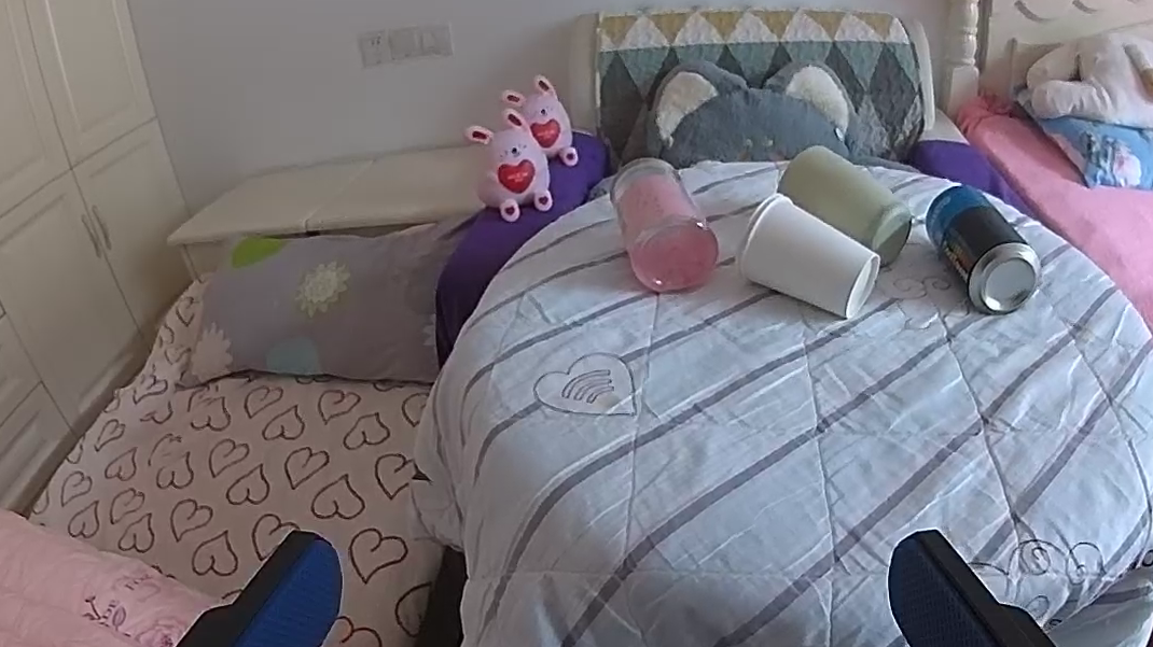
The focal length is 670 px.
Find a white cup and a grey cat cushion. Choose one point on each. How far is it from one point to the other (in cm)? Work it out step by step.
White cup: pixel (789, 252), depth ≈ 46.6 cm
Grey cat cushion: pixel (706, 115), depth ≈ 115.2 cm
Difference in the image plane ≈ 35.4 cm
Depth difference = 115.2 - 46.6 = 68.6 cm
Total distance = √(difference in the image plane² + depth difference²) = √(35.4² + 68.6²) = 77.2 cm
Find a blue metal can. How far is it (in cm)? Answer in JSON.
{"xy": [999, 271], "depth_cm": 43.1}
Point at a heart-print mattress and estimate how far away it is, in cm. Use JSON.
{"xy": [196, 480], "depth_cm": 98.1}
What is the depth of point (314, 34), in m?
1.481
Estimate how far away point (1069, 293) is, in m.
0.463
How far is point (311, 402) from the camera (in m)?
1.122
